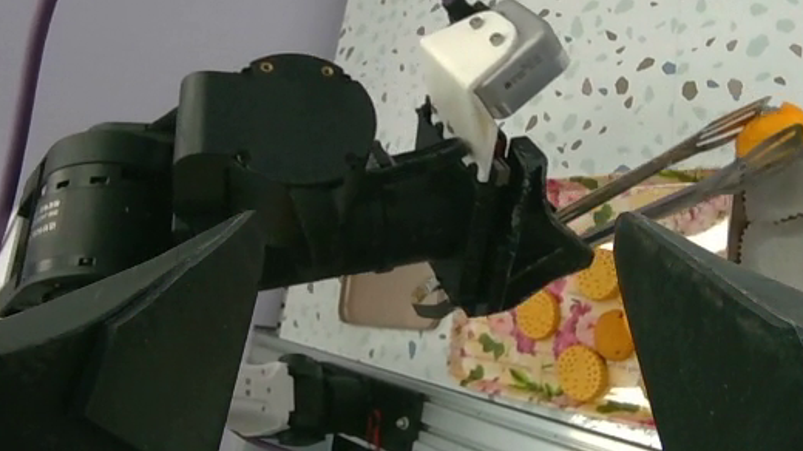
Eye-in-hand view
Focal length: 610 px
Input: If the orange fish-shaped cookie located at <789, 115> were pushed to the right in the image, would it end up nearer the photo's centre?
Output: No
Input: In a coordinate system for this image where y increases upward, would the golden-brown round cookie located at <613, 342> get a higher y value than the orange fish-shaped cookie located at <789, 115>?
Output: No
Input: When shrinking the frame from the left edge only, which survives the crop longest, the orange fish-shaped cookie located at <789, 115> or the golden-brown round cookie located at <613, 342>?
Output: The orange fish-shaped cookie
